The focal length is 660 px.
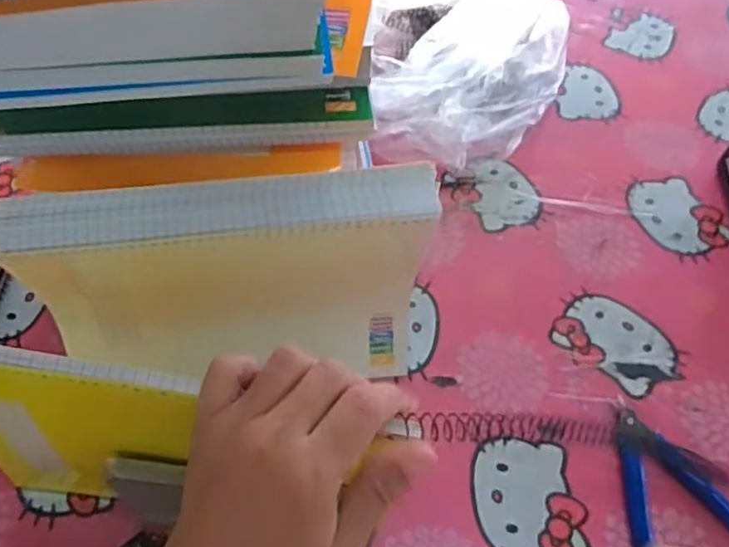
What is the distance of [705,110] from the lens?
68.6 cm

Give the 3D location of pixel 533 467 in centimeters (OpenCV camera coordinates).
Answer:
(11.4, 13.1, 50.4)

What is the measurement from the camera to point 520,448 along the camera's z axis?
0.509 meters

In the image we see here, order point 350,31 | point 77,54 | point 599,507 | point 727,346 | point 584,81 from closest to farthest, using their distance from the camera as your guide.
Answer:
point 77,54, point 350,31, point 599,507, point 727,346, point 584,81

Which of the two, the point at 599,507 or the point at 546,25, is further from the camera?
the point at 546,25

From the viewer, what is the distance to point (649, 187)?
630mm

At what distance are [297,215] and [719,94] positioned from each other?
1.776ft

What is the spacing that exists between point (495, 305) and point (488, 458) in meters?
0.119

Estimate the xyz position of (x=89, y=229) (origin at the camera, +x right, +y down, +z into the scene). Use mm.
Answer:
(-153, -25, 349)

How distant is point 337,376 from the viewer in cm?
28.6

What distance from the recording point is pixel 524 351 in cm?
54.0

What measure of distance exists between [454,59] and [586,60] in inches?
7.81

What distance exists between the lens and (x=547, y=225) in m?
0.604

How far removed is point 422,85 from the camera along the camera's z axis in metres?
0.581

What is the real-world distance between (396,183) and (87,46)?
0.613 feet

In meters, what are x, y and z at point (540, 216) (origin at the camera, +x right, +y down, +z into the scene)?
(0.153, -0.056, 0.608)

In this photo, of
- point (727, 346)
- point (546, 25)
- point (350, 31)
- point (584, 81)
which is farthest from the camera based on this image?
point (584, 81)

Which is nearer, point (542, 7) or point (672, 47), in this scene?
point (542, 7)

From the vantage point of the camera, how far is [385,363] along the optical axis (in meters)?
0.517

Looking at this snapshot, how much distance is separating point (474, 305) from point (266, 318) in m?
0.175

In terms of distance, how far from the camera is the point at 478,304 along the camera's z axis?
558 millimetres

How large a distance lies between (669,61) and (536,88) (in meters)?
0.185

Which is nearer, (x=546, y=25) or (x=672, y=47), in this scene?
(x=546, y=25)
